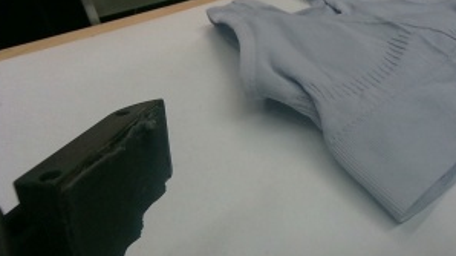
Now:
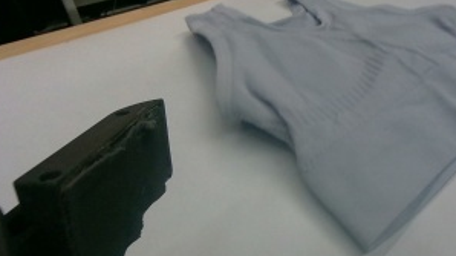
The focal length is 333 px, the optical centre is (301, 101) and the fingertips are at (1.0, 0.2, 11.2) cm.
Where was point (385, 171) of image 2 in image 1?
[416, 144]
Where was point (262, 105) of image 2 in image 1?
[287, 81]
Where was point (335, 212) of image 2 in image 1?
[365, 183]
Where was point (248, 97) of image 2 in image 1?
[273, 74]
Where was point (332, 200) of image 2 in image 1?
[362, 170]
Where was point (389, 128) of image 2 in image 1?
[417, 103]
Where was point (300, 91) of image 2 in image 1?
[325, 69]
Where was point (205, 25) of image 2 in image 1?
[227, 14]
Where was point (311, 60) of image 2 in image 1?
[334, 42]
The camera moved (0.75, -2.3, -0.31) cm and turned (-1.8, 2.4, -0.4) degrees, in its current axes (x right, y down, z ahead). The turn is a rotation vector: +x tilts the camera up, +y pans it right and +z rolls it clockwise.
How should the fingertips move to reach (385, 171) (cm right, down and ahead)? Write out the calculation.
Same point in image 1: (416, 144)
Lens distortion: small
Corrected for the turn = (416, 144) rotated by (1.8, -2.4, 0.4) degrees = (400, 134)
Disparity in y = 134 − 171 = -37 px
Pixels from centre = 134 − 101 = 33 px
Depth = (focal length × move down − pixels from centre × move ahead) ÷ disparity = (333 × (-2.3) − 33 × (-0.31)) ÷ (-37) = (-765.9 − (-10.23)) ÷ (-37) = -755.67 ÷ (-37) = 20.4 cm
Right of the camera = (x − centre x) × depth ÷ focal length = (385 − 301) × 20.4 ÷ 333 = 5.1 cm
Down from the camera = (y − centre y) × depth ÷ focal length = (171 − 101) × 20.4 ÷ 333 = 4.3 cm
From the fingertips = (right, down, depth) − fingertips = (5.1, 4.3, 20.4) − (1.0, 0.2, 11.2) = (4.1, 4.1, 9.2) cm
Would closing now pinch that exact spot? no
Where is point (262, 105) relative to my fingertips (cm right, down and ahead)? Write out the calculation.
Same point in image 1: (287, 81)
Lens distortion: small
Corrected for the turn = (287, 81) rotated by (1.8, -2.4, 0.4) degrees = (273, 70)
Disparity in y = 70 − 105 = -35 px
Pixels from centre = 70 − 101 = -31 px
Depth = (focal length × move down − pixels from centre × move ahead) ÷ disparity = (333 × (-2.3) − (-31) × (-0.31)) ÷ (-35) = (-765.9 − 9.61) ÷ (-35) = -775.51 ÷ (-35) = 22.2 cm
Right of the camera = (x − centre x) × depth ÷ focal length = (262 − 301) × 22.2 ÷ 333 = -2.6 cm
Down from the camera = (y − centre y) × depth ÷ focal length = (105 − 101) × 22.2 ÷ 333 = 0.3 cm
From the fingertips = (right, down, depth) − fingertips = (-2.6, 0.3, 22.2) − (1.0, 0.2, 11.2) = (-3.6, 0.1, 11.0) cm
Would closing now pinch that exact spot? no
